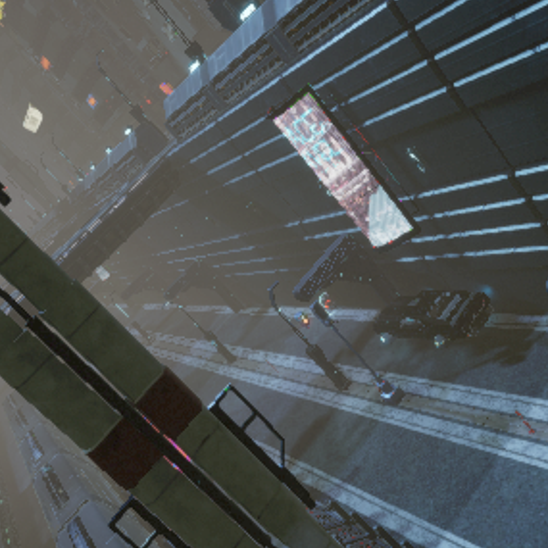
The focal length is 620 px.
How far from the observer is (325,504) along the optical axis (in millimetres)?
22044

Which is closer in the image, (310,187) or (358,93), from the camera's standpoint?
(358,93)

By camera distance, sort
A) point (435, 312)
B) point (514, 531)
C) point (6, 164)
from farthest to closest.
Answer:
1. point (6, 164)
2. point (435, 312)
3. point (514, 531)

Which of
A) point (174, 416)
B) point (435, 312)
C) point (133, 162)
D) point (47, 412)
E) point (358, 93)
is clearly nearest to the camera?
point (47, 412)

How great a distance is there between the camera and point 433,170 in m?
20.9

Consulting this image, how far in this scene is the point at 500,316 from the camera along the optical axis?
79.0ft

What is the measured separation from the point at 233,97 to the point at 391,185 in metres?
8.03

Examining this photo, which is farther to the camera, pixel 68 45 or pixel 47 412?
pixel 68 45

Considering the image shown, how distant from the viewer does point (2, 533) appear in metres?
36.0

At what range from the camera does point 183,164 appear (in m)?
33.3

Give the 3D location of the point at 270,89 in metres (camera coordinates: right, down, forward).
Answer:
(-0.27, -6.69, 22.96)

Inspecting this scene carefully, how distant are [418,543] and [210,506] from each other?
28.9 ft

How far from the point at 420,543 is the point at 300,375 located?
1317 cm

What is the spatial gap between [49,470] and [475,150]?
23.1 metres

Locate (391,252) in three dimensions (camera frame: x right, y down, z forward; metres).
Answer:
(4.65, -0.78, 25.89)

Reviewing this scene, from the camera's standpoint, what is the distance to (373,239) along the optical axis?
80.2 ft

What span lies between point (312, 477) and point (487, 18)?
655 inches

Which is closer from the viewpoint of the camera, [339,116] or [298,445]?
[339,116]

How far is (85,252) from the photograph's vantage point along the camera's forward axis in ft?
105

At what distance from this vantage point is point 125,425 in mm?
11279

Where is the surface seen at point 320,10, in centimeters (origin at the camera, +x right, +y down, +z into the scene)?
(130, -804, 1955)

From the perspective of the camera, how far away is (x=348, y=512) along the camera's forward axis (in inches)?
826

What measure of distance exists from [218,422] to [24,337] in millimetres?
4230
